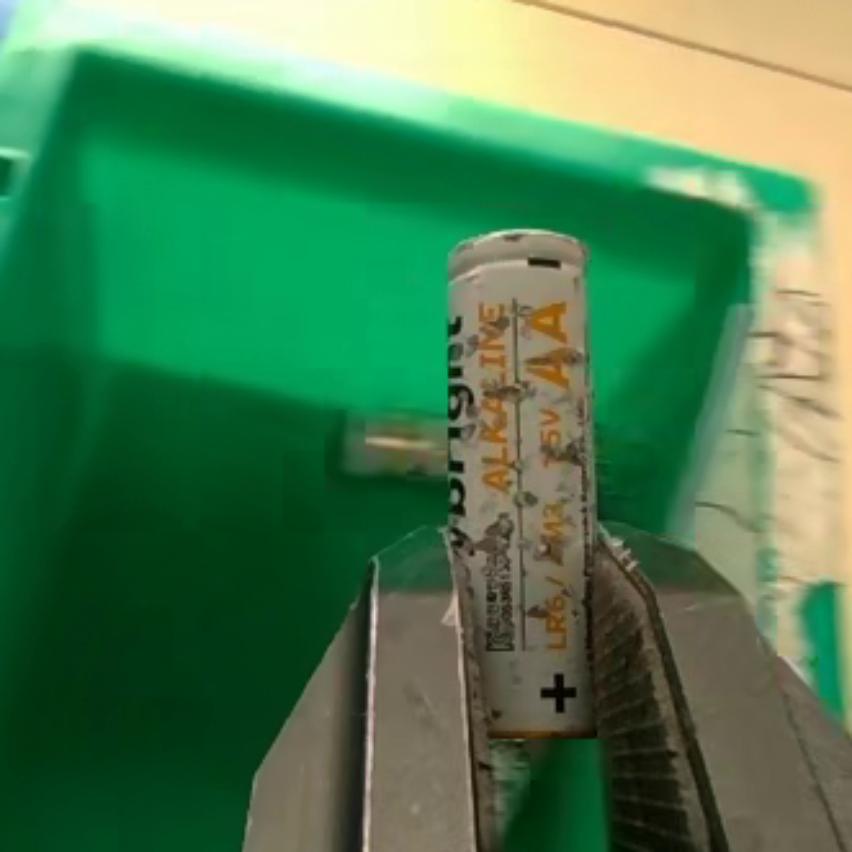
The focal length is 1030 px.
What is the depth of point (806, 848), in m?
0.06
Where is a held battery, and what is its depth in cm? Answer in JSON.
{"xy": [518, 480], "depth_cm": 9.3}
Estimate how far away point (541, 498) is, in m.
0.09
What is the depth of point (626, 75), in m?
0.30
